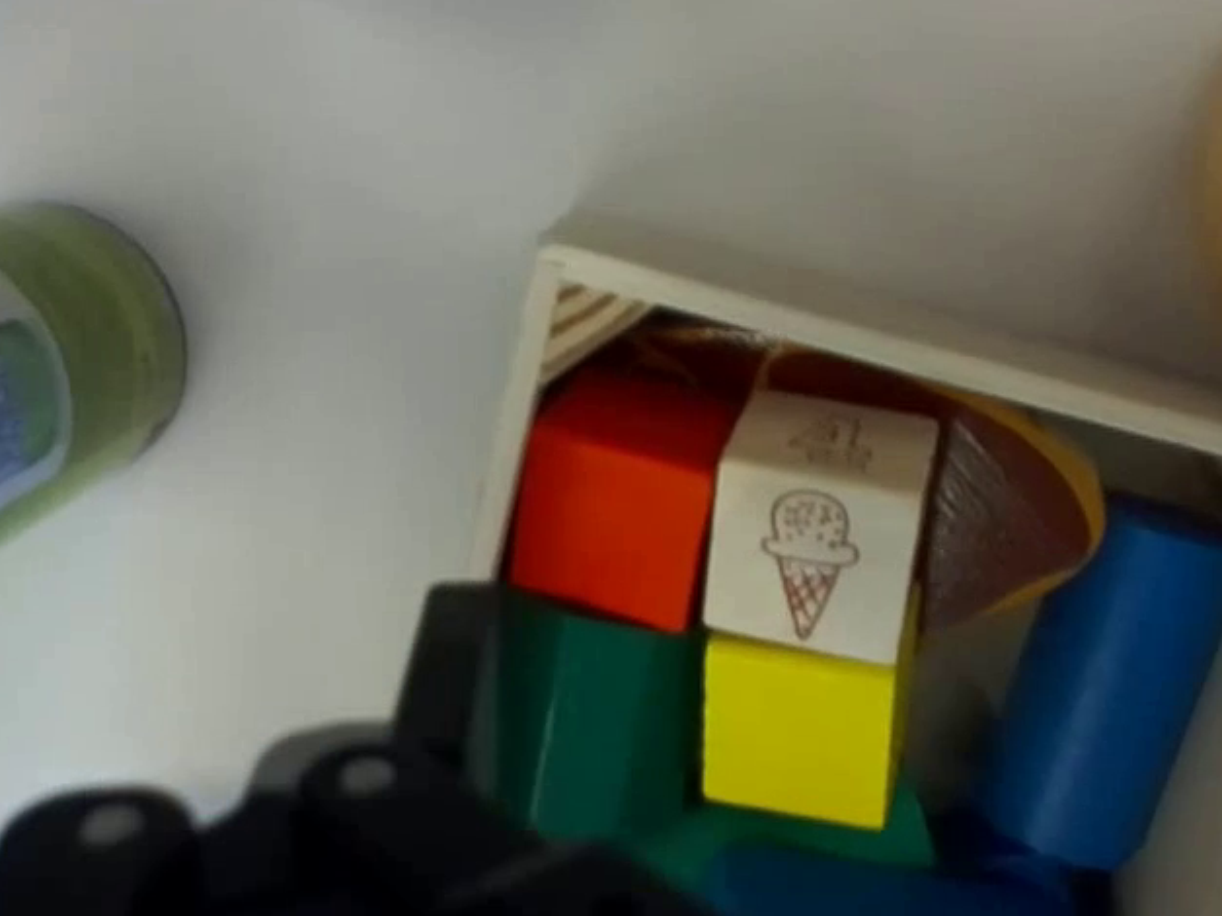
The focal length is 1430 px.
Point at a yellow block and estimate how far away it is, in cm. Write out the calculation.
Location: (803, 712)
Edges: (705, 705), (905, 718)
Size in the image = sqrt((905 - 705)**2 + (718 - 705)**2) = 200 px
True size ~ 3.1 cm
Depth = focal length * true size / size in the image = 1430 * 3.1 / 200 = 22.2 cm
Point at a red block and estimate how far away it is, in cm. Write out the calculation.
Location: (612, 507)
Edges: (593, 611), (643, 381)
Size in the image = sqrt((643 - 593)**2 + (611 - 381)**2) = 235 px
True size ~ 3.8 cm
Depth = focal length * true size / size in the image = 1430 * 3.8 / 235 = 23.1 cm
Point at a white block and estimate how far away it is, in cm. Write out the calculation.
Location: (821, 494)
Edges: (794, 646), (838, 404)
Size in the image = sqrt((838 - 794)**2 + (646 - 404)**2) = 246 px
True size ~ 3.9 cm
Depth = focal length * true size / size in the image = 1430 * 3.9 / 246 = 22.7 cm
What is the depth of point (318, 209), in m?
0.25
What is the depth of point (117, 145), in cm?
24.6
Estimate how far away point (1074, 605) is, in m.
0.24
